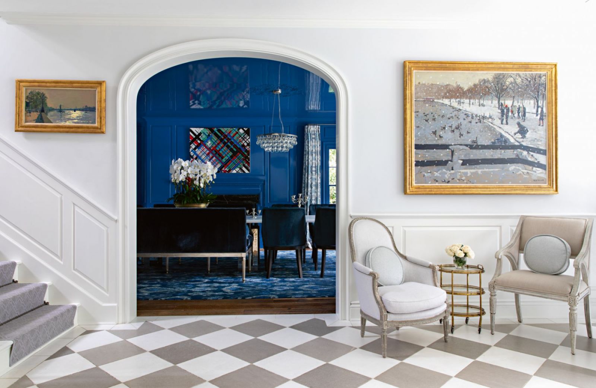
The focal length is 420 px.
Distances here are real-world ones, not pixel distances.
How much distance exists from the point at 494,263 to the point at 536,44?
77.9 inches

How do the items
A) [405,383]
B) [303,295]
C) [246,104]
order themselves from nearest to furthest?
[405,383] < [303,295] < [246,104]

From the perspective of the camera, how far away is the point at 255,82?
5.71 meters

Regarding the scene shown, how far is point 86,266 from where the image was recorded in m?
3.51

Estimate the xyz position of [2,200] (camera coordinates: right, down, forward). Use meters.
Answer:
(-2.44, 0.06, 3.45)

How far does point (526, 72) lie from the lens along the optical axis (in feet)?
12.1

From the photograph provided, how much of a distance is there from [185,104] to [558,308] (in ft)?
18.9

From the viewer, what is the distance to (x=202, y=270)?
5.86 meters

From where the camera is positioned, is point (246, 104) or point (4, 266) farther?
point (246, 104)

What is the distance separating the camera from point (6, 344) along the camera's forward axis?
2.53 m

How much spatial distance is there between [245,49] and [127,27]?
101 centimetres

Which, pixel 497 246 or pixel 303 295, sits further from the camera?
pixel 303 295

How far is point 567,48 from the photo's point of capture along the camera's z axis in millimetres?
3721

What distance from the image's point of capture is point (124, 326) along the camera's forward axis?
345 cm

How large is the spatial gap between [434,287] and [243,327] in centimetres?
155

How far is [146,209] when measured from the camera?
4555 mm

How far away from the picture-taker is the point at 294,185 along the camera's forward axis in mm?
8234

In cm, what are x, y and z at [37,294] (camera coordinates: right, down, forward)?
(-205, 79, 329)

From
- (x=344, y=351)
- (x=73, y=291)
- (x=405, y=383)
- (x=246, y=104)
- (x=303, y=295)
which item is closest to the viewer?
(x=405, y=383)

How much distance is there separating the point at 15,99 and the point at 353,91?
284 centimetres

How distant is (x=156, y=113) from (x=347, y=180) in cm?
507

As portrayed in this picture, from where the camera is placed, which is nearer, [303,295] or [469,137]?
[469,137]

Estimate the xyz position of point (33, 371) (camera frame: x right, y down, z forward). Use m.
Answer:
(-1.63, 1.09, 2.57)
